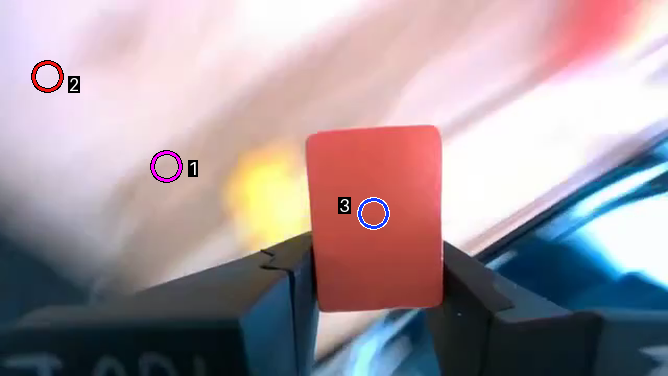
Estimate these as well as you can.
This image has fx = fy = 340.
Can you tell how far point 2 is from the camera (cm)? 14.3 centimetres.
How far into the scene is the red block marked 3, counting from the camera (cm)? 7.6 centimetres.
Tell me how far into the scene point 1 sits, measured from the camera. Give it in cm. 17.8 centimetres.
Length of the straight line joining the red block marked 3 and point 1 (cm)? 14.3 centimetres.
